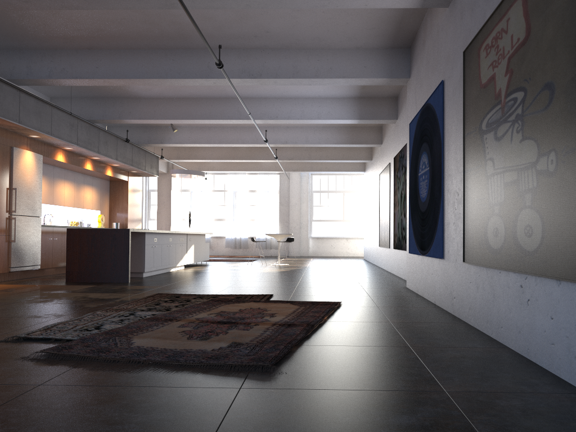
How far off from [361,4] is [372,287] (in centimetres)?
450

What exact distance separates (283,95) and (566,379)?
9.19 metres

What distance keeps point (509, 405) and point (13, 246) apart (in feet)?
30.2

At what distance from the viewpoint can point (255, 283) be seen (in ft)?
29.0

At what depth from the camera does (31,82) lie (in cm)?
859

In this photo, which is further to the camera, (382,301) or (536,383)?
(382,301)

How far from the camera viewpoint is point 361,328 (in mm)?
4531

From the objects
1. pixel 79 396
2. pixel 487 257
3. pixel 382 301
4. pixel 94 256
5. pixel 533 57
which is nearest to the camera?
pixel 79 396

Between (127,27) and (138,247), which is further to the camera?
(138,247)

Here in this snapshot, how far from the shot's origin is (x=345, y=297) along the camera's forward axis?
684 centimetres

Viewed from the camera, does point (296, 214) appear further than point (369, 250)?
Yes

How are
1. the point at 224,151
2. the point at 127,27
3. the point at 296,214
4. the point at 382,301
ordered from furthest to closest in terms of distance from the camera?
the point at 296,214 → the point at 224,151 → the point at 127,27 → the point at 382,301

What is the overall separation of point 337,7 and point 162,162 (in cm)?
1482

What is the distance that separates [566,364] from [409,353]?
1.03 metres

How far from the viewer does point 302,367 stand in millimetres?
3148

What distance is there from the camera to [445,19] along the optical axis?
19.1ft

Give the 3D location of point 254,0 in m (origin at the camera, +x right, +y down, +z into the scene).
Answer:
(-0.61, -2.53, 5.57)

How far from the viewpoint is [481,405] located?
8.03ft

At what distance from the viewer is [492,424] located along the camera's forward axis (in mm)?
2189

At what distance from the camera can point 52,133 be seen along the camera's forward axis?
9.52 m

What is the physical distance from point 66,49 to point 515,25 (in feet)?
24.6

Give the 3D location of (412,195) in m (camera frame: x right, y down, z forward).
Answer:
(1.63, -0.50, 7.90)

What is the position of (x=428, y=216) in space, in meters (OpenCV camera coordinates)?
(1.59, -0.13, 6.65)
